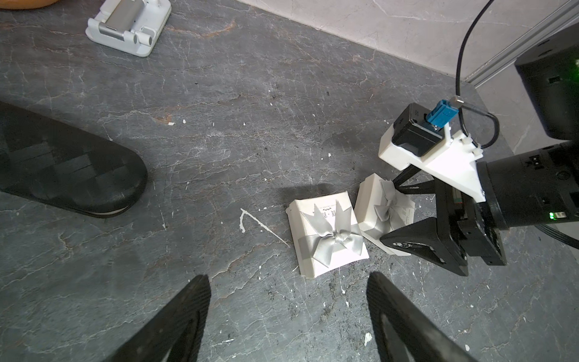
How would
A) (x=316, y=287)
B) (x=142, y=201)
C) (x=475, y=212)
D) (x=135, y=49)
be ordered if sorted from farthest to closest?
(x=135, y=49) > (x=316, y=287) > (x=142, y=201) > (x=475, y=212)

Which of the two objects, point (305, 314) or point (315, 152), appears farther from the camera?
point (315, 152)

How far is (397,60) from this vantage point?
1.724 feet

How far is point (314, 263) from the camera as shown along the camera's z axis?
7.85 inches

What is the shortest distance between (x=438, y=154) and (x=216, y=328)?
0.25m

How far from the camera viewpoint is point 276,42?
37.1 cm

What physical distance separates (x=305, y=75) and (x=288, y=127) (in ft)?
0.40

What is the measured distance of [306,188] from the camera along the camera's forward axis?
0.902 feet

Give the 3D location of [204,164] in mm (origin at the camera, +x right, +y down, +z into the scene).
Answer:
(-99, -9, 237)

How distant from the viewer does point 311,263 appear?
0.20 m

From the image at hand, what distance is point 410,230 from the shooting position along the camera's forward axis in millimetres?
212

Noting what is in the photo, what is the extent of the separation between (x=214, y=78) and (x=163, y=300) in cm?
25.7

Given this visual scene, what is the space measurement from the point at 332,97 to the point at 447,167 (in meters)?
0.23

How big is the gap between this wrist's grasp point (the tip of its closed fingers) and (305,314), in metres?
0.15

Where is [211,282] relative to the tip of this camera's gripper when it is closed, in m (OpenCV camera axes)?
(-0.075, 0.049, 0.100)

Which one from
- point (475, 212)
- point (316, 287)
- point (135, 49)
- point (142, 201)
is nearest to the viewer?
point (475, 212)

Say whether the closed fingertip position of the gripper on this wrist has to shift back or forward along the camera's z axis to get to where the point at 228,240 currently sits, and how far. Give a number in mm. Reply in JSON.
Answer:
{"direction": "forward", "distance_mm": 120}

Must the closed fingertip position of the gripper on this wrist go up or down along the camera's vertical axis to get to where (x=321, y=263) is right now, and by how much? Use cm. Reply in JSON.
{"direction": "down", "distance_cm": 3.4}

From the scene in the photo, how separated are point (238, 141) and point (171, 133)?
7.8cm

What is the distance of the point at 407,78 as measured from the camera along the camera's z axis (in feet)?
1.66

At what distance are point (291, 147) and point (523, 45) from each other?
79.1 cm

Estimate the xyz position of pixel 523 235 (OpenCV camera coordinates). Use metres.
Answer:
(0.484, 0.123, 0.418)

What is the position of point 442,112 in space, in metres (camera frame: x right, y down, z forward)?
(0.131, -0.048, 0.172)

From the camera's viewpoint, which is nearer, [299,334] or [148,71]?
[299,334]

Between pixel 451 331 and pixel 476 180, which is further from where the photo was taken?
pixel 451 331

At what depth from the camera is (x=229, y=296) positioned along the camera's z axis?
0.20 m

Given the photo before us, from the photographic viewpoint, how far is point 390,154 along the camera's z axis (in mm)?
199
